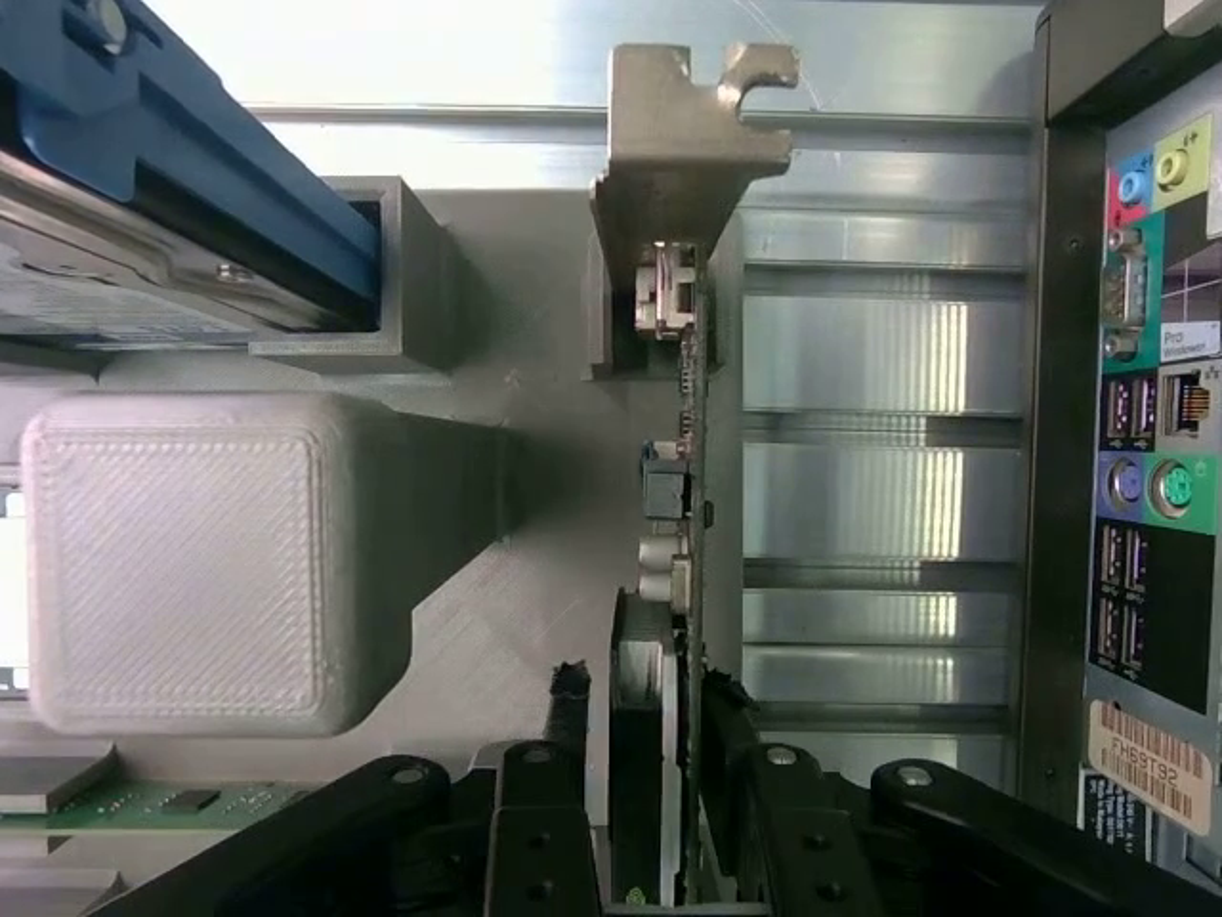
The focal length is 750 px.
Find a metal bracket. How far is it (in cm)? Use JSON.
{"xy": [684, 161], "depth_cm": 7.8}
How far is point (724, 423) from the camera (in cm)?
20.1
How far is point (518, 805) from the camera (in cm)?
9.1
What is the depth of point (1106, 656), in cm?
18.0
